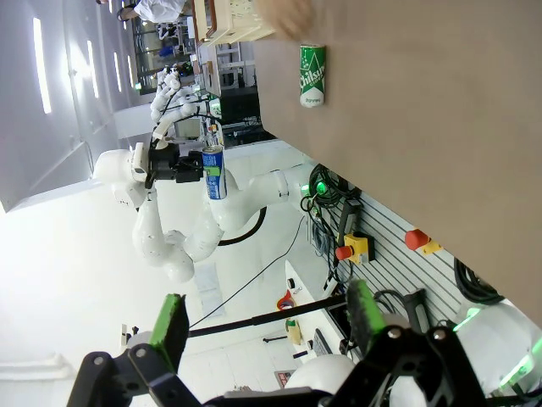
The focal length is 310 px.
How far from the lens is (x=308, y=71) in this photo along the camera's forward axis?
1.920 ft

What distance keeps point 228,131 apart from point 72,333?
2.55 metres

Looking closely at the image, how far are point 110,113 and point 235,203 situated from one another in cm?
522.1

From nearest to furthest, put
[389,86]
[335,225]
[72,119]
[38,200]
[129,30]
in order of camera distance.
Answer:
[389,86]
[335,225]
[38,200]
[72,119]
[129,30]

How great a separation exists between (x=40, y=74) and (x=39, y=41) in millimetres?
346

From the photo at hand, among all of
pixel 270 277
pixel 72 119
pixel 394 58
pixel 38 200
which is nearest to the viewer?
pixel 394 58

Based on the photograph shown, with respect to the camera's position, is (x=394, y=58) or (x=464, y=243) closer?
(x=464, y=243)

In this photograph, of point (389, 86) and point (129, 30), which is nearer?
point (389, 86)

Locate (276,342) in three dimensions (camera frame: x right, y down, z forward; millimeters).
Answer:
(61, 1261, 2707)

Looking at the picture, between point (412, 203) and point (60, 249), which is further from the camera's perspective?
point (60, 249)

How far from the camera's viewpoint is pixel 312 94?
0.61 meters

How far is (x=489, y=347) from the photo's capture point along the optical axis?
34.7 centimetres

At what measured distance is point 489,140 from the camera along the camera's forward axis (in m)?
0.28

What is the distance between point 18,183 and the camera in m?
1.85

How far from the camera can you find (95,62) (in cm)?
406.8

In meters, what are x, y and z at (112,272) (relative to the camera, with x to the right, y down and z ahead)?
(-1.131, 0.450, 1.957)

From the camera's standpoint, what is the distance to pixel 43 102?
7.693 ft

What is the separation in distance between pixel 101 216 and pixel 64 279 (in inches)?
24.63

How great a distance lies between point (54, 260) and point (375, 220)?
2.12 metres

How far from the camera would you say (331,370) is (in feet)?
1.16

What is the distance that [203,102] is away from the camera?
9.721 feet

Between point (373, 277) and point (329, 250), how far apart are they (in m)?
0.24

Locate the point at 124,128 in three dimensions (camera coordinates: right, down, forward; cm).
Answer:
(-282.8, -157.2, 531.3)
